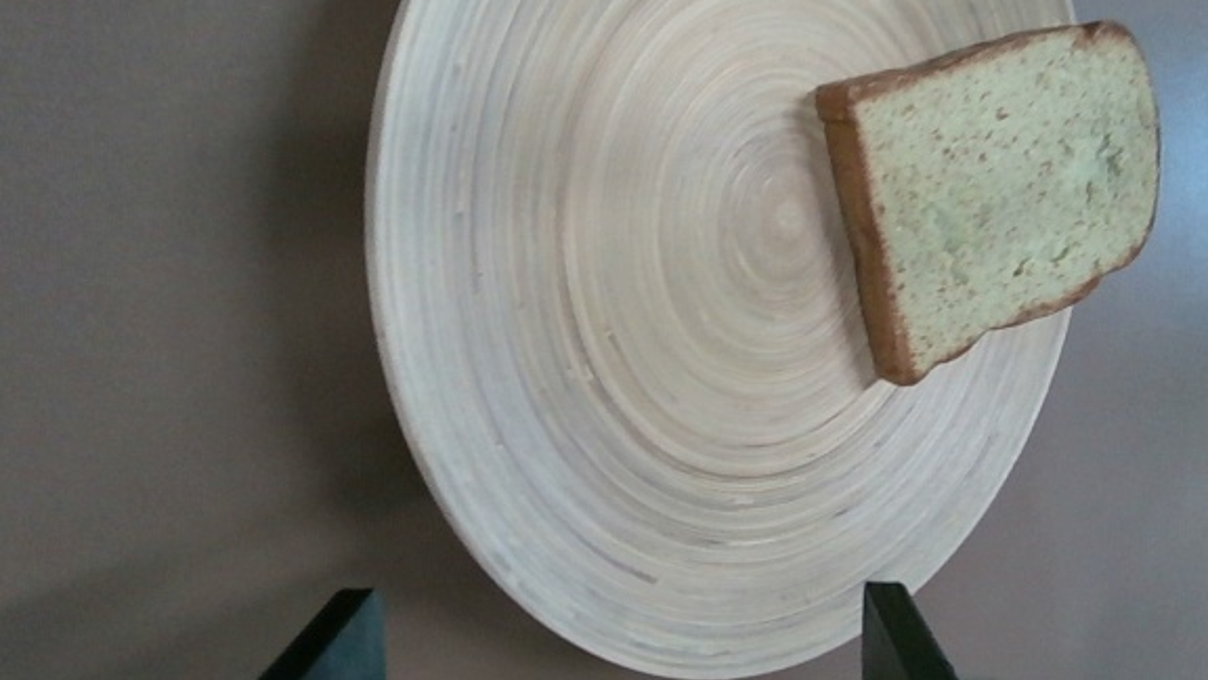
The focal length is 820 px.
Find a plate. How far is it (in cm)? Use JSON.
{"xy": [655, 431], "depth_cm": 26.0}
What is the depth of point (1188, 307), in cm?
51.4
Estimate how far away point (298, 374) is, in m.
0.210
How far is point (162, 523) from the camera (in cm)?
19.5
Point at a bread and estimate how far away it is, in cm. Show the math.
Position in the image: (995, 164)
Edge pixels: (966, 49), (1038, 315)
Size in the image = sqrt((1038 - 966)**2 + (315 - 49)**2) = 276 px
Physical size ~ 10.9 cm
Distance from the camera = focal length * physical size / size in the image = 820 * 10.9 / 276 = 32.4 cm
